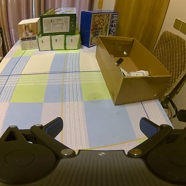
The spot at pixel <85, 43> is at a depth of 70 cm.
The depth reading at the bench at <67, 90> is 45 cm.
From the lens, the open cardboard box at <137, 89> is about 37 cm away.
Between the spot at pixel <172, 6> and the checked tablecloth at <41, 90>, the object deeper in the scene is the spot at pixel <172, 6>.
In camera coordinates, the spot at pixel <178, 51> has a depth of 67 cm.
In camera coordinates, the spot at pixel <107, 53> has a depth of 42 cm.
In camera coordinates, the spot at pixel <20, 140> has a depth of 6 cm.
